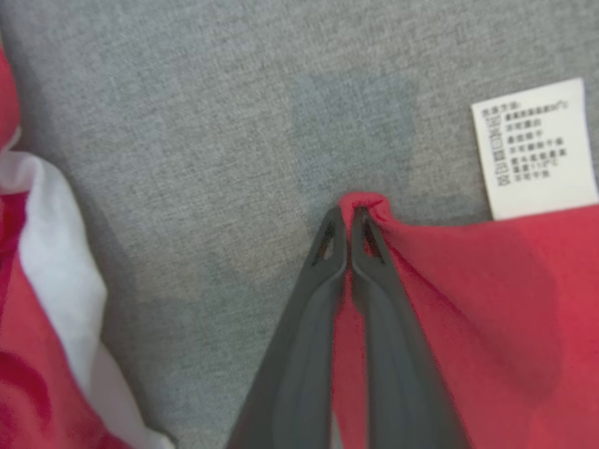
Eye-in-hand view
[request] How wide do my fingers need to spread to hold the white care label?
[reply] approx. 3cm
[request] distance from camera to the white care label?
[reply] approx. 8cm
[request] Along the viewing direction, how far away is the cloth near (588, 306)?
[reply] approx. 9cm
